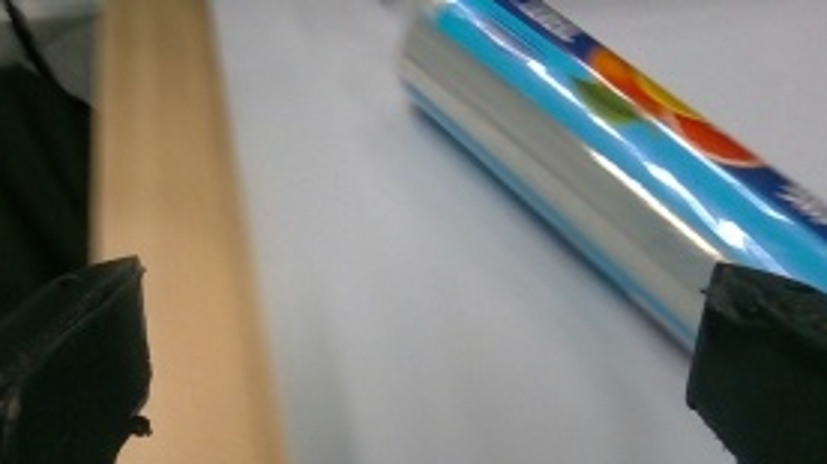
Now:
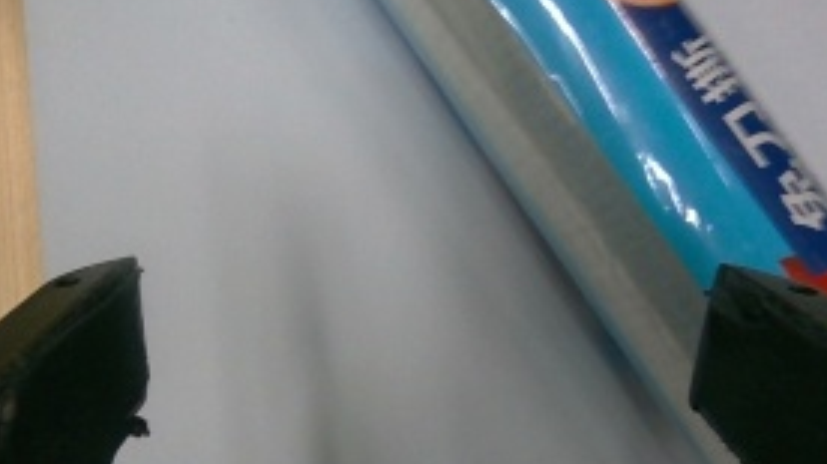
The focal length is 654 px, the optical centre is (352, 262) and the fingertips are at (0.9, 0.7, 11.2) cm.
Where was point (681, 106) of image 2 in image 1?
[792, 225]
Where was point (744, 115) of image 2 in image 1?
out of view
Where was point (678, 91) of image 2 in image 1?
[783, 214]
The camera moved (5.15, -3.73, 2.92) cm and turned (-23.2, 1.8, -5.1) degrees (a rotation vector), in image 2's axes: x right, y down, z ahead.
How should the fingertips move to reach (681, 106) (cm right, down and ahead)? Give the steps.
In image 1: (792, 225)
Lens distortion: small
With the camera's turn undone = (792, 225) rotated by (23.2, -1.8, 5.1) degrees = (818, -14)
Disparity in x = 818 - 681 = 137 px
Pixels from centre = 818 - 352 = 466 px
Depth = (focal length * move right - pixels from centre * move ahead) / disparity = (654 * 5.15 - 466 * 2.92) / 137 = (3368.1 - 1360.72) / 137 = 2007.38 / 137 = 14.7 cm
Right of the camera = (x - centre x) * depth / focal length = (681 - 352) * 14.7 / 654 = 7.4 cm
Down from the camera = (y - centre y) * depth / focal length = (106 - 262) * 14.7 / 654 = -3.5 cm
Offset = (right, down, depth) - fingertips = (7.4, -3.5, 14.7) - (0.9, 0.7, 11.2) = (6.5, -4.2, 3.5) cm
Is that point where the fingertips would close? no
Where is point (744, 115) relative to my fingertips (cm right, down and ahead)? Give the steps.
In image 1: out of view, so can't triangulate
Depth by eye ~ 14.2 cm
Right of the camera = (x - centre x) * depth / focal length = (744 - 352) * 14.2 / 654 = 8.5 cm
Down from the camera = (y - centre y) * depth / focal length = (115 - 262) * 14.2 / 654 = -3.2 cm
Offset = (right, down, depth) - fingertips = (8.5, -3.2, 14.2) - (0.9, 0.7, 11.2) = (7.6, -3.9, 3.0) cm
Is that point where the fingertips would close? no
